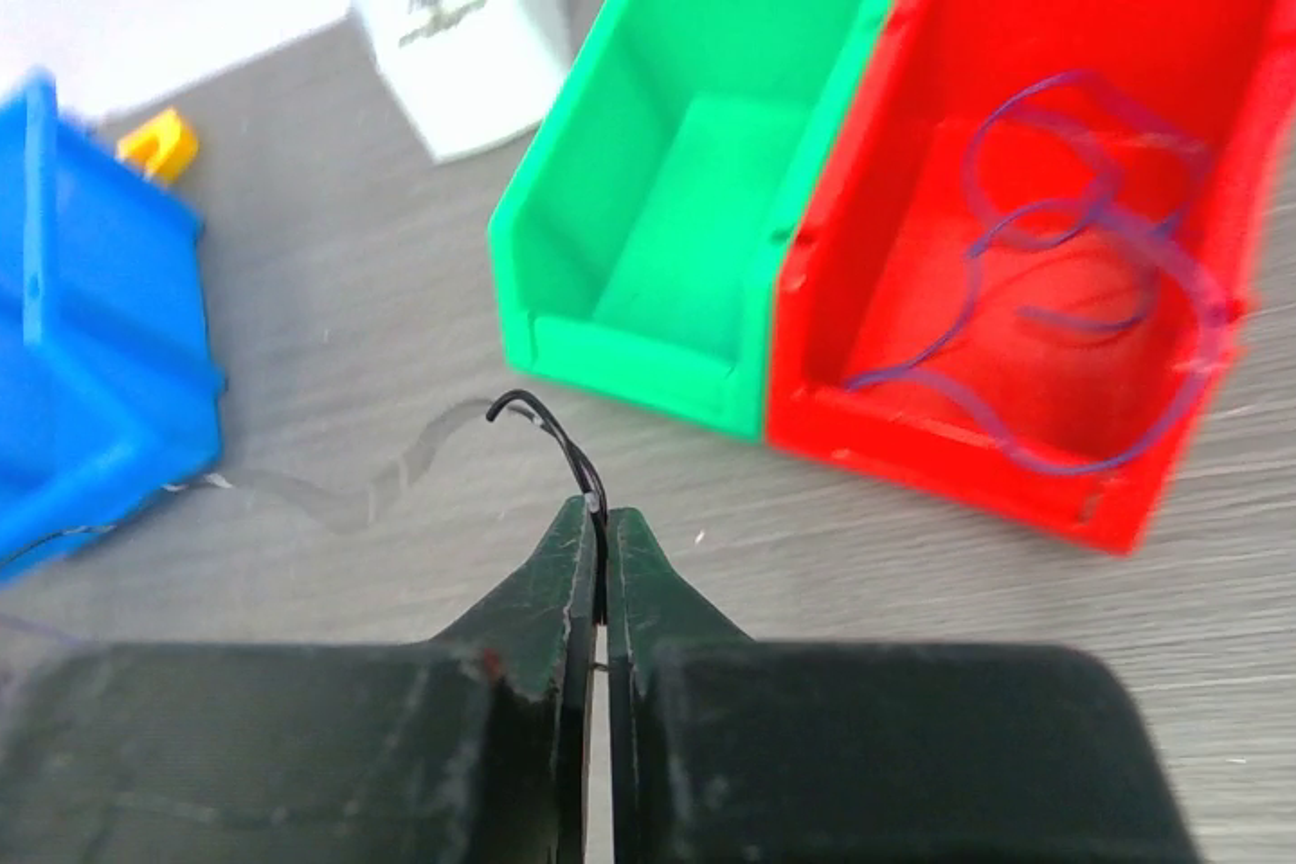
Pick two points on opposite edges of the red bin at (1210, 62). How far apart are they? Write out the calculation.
Actual span ~ 12.1 cm
Edges: (833, 156), (1250, 287)
Apparent span = sqrt((1250 - 833)**2 + (287 - 156)**2) = 437 px
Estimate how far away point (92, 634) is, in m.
0.422
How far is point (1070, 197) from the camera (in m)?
0.302
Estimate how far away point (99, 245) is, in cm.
41.7
